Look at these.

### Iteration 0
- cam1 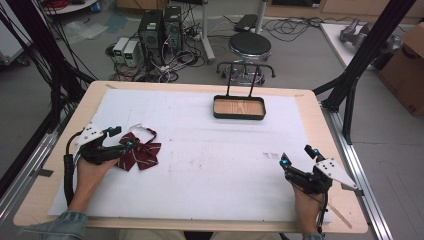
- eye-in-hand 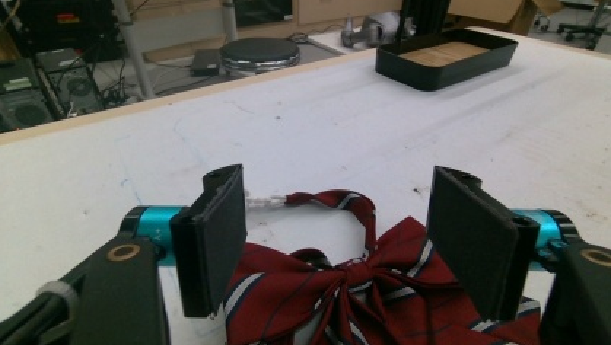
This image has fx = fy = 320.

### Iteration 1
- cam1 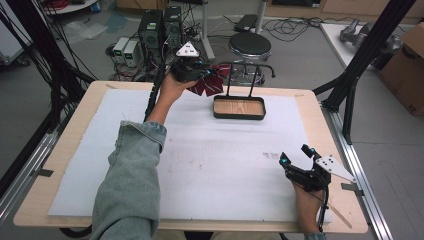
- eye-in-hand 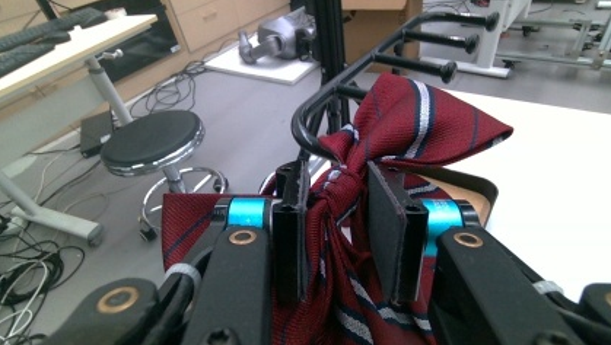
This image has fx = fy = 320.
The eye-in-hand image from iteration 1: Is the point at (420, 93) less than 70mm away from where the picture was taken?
No.
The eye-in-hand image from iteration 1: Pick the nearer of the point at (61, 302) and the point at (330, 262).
The point at (330, 262).
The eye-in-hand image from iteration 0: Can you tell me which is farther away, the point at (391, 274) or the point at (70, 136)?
The point at (70, 136).
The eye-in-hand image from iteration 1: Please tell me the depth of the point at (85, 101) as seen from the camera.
About 1490mm.
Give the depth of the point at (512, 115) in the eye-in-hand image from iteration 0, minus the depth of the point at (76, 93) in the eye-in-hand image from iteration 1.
-1104mm.
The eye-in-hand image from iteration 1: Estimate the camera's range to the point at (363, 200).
About 102mm.
